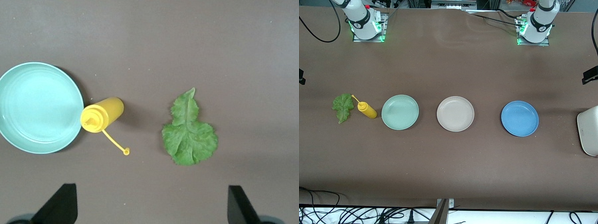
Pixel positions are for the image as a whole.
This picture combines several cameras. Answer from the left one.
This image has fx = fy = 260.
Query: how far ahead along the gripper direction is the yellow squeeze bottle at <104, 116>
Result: The yellow squeeze bottle at <104, 116> is 26.4 cm ahead.
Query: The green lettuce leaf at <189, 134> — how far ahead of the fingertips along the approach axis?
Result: Approx. 39.1 cm.
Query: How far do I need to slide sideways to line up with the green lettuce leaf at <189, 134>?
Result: 5.2 cm right to line up with the green lettuce leaf at <189, 134>.
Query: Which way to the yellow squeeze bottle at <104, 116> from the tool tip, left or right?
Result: left
